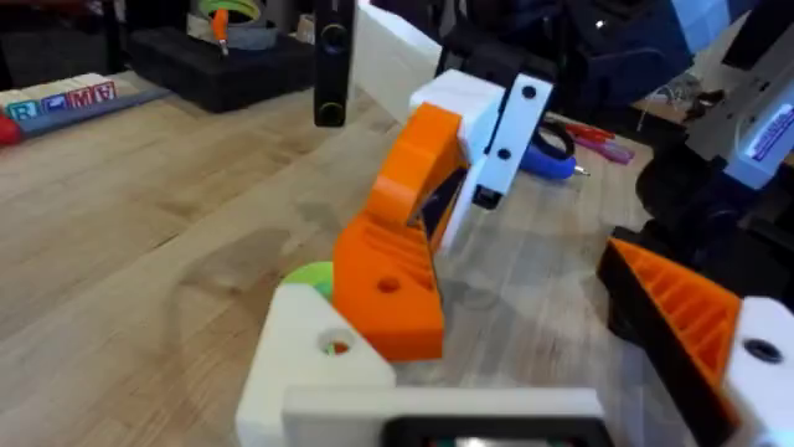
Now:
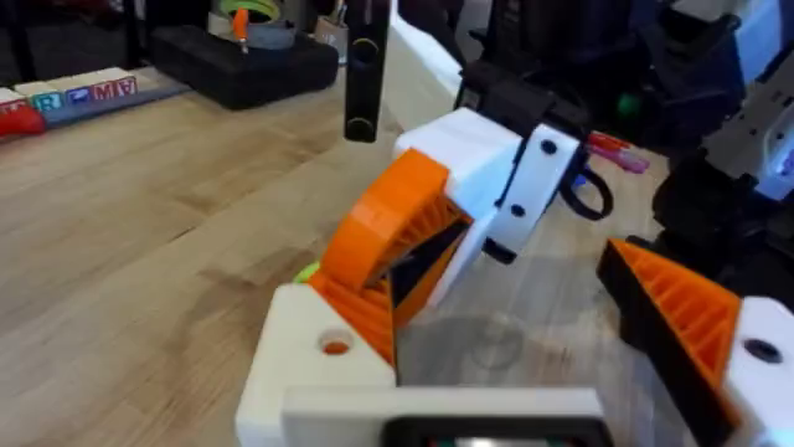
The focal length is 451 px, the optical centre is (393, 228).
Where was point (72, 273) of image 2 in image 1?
[51, 287]
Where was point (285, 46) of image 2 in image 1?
[267, 46]
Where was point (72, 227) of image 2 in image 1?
[51, 239]
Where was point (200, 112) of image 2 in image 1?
[181, 116]
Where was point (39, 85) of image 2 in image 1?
[13, 93]
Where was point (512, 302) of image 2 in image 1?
[502, 298]
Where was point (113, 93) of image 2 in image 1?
[91, 100]
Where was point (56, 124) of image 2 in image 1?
[32, 134]
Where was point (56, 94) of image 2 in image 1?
[31, 103]
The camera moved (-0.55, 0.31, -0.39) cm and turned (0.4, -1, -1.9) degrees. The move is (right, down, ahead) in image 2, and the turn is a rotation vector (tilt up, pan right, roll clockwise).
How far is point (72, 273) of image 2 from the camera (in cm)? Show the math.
In image 1: (51, 287)
Lens distortion: small
Corrected for the turn = (51, 287) rotated by (-0.4, 1, 1.9) degrees = (61, 278)
Shift in x = 61 - 72 = -11 px
Pixels from centre = 61 - 393 = -332 px
Depth = (focal length * move right - pixels from centre * move ahead) / shift = (451 * (-0.55) - (-332) * (-0.39)) / (-11) = (-248.05 - 129.48) / (-11) = -377.53 / (-11) = 34.3 cm
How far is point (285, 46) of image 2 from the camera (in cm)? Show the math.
In image 1: (267, 46)
Lens distortion: small
Corrected for the turn = (267, 46) rotated by (-0.4, 1, 1.9) degrees = (282, 47)
Shift in x = 282 - 285 = -3 px, too small to triangulate
Depth ≈ 67.6 cm
